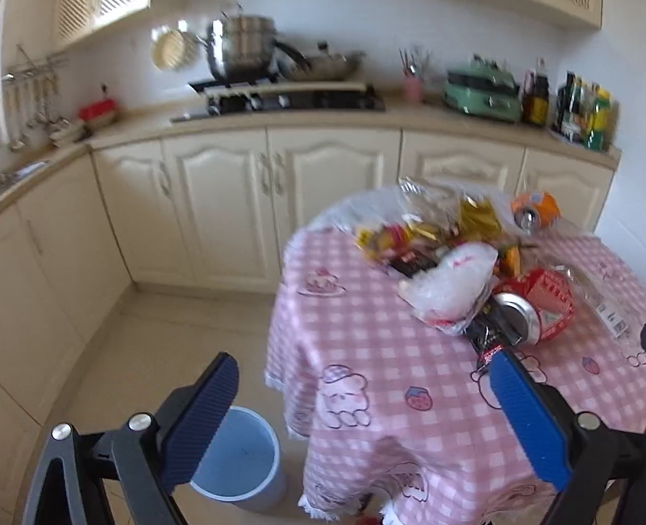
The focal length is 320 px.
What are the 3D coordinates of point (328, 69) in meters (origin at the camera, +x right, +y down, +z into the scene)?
(0.001, -0.655, 0.949)

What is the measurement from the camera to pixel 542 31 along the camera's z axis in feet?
3.081

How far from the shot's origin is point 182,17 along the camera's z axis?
1159 millimetres

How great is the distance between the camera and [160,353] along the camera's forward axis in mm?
1163

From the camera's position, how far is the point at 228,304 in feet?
4.567

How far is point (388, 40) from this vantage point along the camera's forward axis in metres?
1.143

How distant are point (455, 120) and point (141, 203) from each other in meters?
1.201

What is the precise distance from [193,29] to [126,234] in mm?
1051

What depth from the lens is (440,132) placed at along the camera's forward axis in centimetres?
84.8

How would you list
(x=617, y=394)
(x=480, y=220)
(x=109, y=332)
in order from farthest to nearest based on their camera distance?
1. (x=109, y=332)
2. (x=480, y=220)
3. (x=617, y=394)

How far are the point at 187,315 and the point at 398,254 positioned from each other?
1.200 metres

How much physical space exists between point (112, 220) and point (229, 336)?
0.758m

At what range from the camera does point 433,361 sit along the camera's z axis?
0.278 m

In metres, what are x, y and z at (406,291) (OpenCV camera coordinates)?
(0.086, 0.030, 0.322)

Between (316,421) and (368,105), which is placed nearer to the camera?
(316,421)

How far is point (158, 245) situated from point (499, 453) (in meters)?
1.386

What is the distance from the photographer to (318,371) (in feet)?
0.939

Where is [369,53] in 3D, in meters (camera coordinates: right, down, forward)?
(0.178, -0.928, 1.189)

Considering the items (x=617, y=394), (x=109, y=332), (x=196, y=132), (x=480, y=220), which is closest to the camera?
(x=617, y=394)

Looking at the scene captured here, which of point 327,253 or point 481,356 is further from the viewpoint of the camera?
point 327,253

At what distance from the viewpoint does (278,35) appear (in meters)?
1.195

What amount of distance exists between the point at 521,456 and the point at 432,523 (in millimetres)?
130

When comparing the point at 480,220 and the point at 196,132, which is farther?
the point at 196,132
